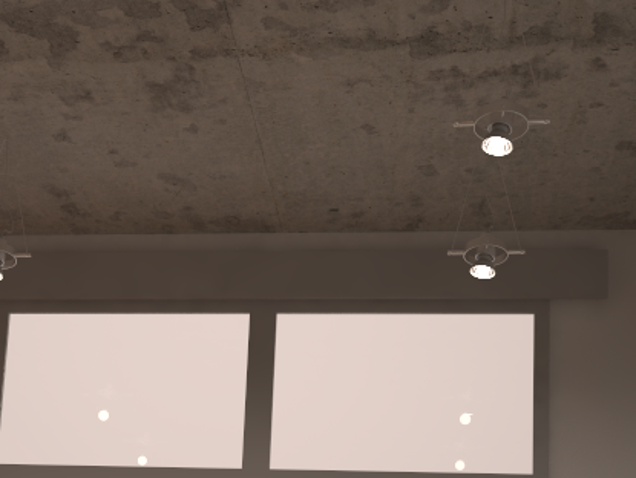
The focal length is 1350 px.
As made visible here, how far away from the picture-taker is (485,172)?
4.63m

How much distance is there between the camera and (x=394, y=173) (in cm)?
466

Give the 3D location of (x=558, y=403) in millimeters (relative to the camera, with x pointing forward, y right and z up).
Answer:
(4807, 844, -576)

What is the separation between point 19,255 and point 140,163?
558mm

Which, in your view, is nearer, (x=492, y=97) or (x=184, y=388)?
(x=492, y=97)

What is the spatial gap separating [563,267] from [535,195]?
0.32 metres

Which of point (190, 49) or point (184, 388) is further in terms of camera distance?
point (184, 388)

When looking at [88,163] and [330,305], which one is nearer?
[88,163]

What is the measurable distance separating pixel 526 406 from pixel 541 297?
40 centimetres

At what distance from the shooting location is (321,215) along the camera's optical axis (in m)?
4.98

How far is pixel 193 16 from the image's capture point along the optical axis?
3.80 m

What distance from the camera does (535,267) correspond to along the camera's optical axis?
4955 mm

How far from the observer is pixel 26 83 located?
4147 millimetres

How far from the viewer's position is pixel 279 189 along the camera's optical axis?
4.79 metres

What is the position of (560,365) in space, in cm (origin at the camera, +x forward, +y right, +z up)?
(486, 85, -45)

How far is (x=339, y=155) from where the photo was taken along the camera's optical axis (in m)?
4.54

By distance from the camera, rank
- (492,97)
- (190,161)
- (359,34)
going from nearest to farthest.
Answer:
(359,34) < (492,97) < (190,161)

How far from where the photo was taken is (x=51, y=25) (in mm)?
3849

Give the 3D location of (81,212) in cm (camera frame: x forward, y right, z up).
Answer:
(501, -86, 10)

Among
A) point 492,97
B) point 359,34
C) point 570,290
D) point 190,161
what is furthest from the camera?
point 570,290

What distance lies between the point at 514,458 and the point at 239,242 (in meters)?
1.30

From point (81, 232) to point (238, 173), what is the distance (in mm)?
817

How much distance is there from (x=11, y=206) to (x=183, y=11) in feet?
4.88
